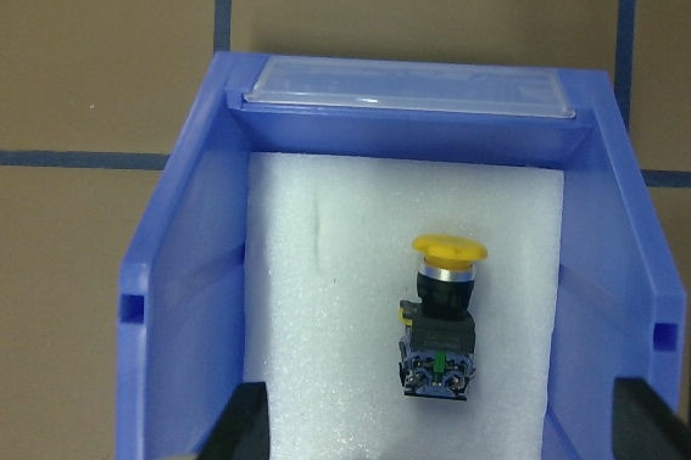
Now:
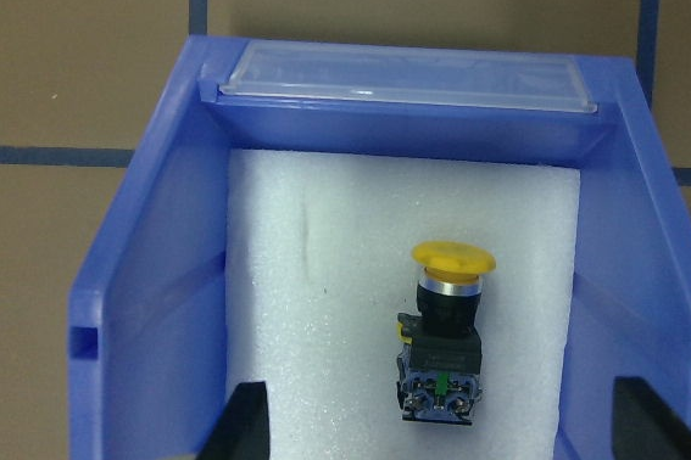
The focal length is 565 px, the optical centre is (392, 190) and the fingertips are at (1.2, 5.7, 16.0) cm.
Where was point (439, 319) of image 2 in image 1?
[437, 302]
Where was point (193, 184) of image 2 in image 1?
[219, 181]
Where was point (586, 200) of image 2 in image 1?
[569, 197]
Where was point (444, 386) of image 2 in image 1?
[441, 364]
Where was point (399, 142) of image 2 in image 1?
[401, 146]
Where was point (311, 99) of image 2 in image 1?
[324, 106]
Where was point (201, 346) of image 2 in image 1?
[223, 328]
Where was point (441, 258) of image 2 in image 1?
[439, 247]
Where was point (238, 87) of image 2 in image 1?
[260, 95]
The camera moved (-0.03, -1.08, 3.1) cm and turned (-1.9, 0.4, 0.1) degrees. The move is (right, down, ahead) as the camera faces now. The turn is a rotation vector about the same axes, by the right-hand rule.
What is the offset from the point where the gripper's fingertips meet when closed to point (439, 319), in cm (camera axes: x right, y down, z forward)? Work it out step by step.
Same point in image 1: (437, 302)
Lens distortion: small
Without the rotation = (437, 302) rotated by (1.9, -0.4, -0.1) degrees = (433, 283)
Parallax in y = 283 - 319 = -36 px
Pixels from centre = 283 - 190 = 93 px
Depth = (focal length * move down - pixels from centre * move ahead) / parallax = (565 * (-1.08) - 93 * 3.1) / (-36) = (-610.2 - 288.3) / (-36) = -898.5 / (-36) = 25.0 cm
Right of the camera = (x - centre x) * depth / focal length = (439 - 392) * 25.0 / 565 = 2.1 cm
Down from the camera = (y - centre y) * depth / focal length = (319 - 190) * 25.0 / 565 = 5.7 cm
From the fingertips = (right, down, depth) - fingertips = (2.1, 5.7, 25.0) - (1.2, 5.7, 16.0) = (0.9, 0.0, 9.0) cm
Would the fingertips close on that exact spot? no
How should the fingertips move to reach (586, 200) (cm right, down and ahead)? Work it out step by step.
Same point in image 1: (569, 197)
Lens distortion: small
Without the rotation = (569, 197) rotated by (1.9, -0.4, -0.1) degrees = (565, 178)
Parallax in y = 178 - 200 = -22 px
Pixels from centre = 178 - 190 = -12 px
Depth = (focal length * move down - pixels from centre * move ahead) / parallax = (565 * (-1.08) - (-12) * 3.1) / (-22) = (-610.2 - (-37.2)) / (-22) = -573 / (-22) = 26.0 cm
Right of the camera = (x - centre x) * depth / focal length = (586 - 392) * 26.0 / 565 = 8.9 cm
Down from the camera = (y - centre y) * depth / focal length = (200 - 190) * 26.0 / 565 = 0.5 cm
From the fingertips = (right, down, depth) - fingertips = (8.9, 0.5, 26.0) - (1.2, 5.7, 16.0) = (7.7, -5.2, 10.0) cm
Would the fingertips close on that exact spot? no
